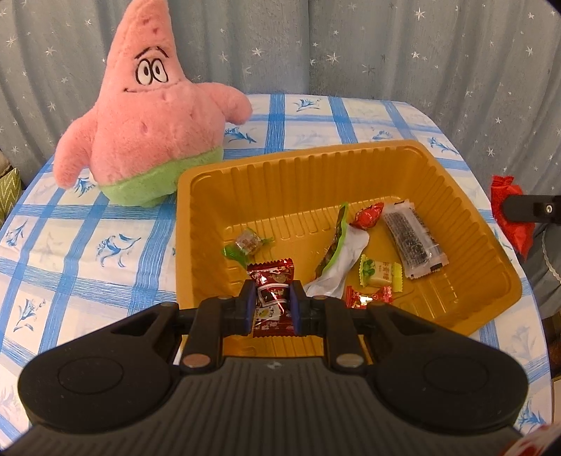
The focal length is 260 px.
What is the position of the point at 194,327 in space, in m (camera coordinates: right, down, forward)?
(-0.025, 0.033, 0.076)

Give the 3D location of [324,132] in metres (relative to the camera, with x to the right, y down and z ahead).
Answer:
(0.082, -0.145, 0.400)

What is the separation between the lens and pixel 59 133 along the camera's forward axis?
57.9 centimetres

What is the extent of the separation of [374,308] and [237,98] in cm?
29.4

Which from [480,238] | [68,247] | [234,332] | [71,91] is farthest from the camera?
[71,91]

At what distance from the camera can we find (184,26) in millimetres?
452

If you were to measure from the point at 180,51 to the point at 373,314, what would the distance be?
65.8cm

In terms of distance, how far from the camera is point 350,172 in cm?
27.1

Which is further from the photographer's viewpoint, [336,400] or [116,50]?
[116,50]

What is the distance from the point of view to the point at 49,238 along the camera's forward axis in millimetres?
269

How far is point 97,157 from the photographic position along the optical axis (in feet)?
0.70

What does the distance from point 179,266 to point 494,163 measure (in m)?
0.94

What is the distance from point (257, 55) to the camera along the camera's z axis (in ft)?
1.42

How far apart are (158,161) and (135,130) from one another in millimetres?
40

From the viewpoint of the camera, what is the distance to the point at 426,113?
534 millimetres

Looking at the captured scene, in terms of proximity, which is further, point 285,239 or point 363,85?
point 363,85

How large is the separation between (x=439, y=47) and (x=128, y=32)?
1.941ft

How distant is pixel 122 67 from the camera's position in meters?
0.20

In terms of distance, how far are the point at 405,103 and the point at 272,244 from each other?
47.1cm

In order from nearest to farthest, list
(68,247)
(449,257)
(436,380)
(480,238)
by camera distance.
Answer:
1. (436,380)
2. (480,238)
3. (449,257)
4. (68,247)

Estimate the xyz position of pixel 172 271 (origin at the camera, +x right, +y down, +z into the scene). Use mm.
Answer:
(-101, 49, 246)

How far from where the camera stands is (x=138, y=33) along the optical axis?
190 millimetres

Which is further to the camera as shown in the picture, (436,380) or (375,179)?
(375,179)
